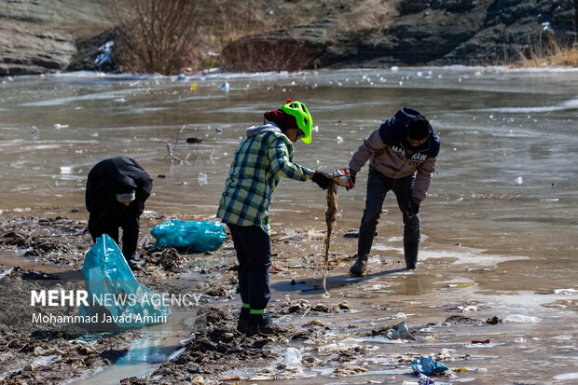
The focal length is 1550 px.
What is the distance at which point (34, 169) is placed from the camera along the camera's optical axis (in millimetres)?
22173

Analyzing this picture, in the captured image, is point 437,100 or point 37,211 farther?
point 437,100

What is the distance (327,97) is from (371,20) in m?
28.9

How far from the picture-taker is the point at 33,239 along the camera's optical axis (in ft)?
46.7

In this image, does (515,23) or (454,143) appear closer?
(454,143)

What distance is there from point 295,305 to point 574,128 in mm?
16246

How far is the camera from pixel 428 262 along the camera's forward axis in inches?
511

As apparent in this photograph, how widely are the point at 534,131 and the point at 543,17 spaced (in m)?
35.0

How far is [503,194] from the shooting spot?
17.8m

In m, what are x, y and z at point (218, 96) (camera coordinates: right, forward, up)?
(-1.93, 42.55, 2.64)

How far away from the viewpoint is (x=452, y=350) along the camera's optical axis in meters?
8.36

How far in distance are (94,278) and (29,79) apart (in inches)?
2108

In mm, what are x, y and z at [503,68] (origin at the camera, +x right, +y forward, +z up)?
(7399, 53321, 4269)

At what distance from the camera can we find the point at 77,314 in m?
10.1

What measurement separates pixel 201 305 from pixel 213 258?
2.77m

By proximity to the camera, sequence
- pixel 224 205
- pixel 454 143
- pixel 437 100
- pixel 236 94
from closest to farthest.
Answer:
pixel 224 205 → pixel 454 143 → pixel 437 100 → pixel 236 94

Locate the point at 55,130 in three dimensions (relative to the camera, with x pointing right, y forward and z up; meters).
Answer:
(-4.61, 30.57, 1.23)

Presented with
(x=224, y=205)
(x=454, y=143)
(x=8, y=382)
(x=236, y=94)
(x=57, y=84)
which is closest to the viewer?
(x=8, y=382)

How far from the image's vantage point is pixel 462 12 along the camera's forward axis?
65445mm

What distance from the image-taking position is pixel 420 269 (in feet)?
41.2

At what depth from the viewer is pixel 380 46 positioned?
63.9m

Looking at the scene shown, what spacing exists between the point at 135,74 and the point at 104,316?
5262cm
